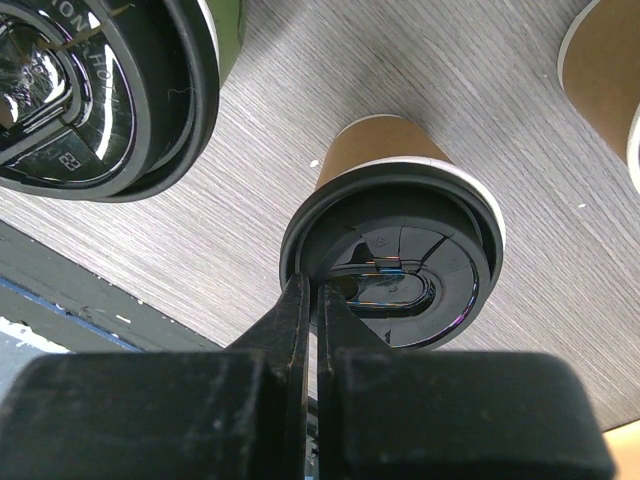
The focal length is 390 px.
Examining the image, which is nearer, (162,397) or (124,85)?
(162,397)

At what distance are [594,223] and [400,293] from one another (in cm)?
19.1

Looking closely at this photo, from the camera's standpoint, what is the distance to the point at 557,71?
20.3 centimetres

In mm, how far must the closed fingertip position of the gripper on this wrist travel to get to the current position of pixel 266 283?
160

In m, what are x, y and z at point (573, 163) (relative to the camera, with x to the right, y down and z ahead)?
(0.151, -0.046, 0.233)

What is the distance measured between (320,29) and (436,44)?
6.0 cm

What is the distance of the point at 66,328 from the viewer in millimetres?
341

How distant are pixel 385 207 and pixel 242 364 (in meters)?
0.100

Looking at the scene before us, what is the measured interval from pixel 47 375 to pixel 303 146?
0.213m

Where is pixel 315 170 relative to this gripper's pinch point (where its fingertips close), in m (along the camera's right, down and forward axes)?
(-0.001, -0.061, 0.094)

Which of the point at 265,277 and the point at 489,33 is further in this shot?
the point at 265,277

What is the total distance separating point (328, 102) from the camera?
0.716 ft

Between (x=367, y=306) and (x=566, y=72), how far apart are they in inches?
6.04

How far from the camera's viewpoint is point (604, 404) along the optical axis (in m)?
0.380

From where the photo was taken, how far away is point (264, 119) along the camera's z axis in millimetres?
226

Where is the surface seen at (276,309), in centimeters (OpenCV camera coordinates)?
(-1.2, 1.9, 10.6)

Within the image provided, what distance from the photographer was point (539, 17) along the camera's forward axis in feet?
0.620

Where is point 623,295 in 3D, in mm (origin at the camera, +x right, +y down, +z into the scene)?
(229, 42, 294)

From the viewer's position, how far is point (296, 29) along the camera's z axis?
0.646 ft

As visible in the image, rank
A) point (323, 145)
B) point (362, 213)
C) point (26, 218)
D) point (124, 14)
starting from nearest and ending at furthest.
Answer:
1. point (124, 14)
2. point (362, 213)
3. point (323, 145)
4. point (26, 218)

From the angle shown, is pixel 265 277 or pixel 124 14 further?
pixel 265 277

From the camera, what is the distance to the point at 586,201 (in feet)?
0.813

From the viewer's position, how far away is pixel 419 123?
22.3 cm

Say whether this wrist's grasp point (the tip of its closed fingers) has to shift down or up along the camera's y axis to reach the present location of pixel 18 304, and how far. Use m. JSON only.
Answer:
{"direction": "down", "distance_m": 0.037}

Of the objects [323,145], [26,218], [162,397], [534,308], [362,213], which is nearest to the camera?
[162,397]

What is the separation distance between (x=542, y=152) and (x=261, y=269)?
0.661 ft

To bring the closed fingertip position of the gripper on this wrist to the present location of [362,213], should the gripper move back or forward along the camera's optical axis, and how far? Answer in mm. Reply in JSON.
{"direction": "back", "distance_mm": 20}
